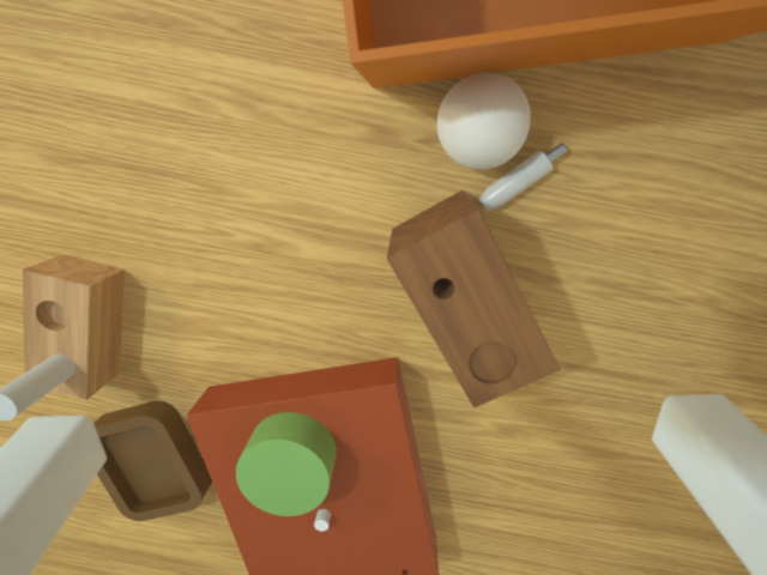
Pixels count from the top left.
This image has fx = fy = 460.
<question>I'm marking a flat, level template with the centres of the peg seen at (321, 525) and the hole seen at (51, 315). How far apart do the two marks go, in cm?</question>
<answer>Approx. 19.4cm</answer>
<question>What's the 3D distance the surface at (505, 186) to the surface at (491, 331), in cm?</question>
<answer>Approx. 7.8cm</answer>
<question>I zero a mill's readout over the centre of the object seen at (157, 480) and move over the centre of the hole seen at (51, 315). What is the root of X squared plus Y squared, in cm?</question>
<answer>Approx. 11.7cm</answer>
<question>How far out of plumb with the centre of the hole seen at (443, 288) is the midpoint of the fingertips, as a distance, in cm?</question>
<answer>Approx. 2.3cm</answer>
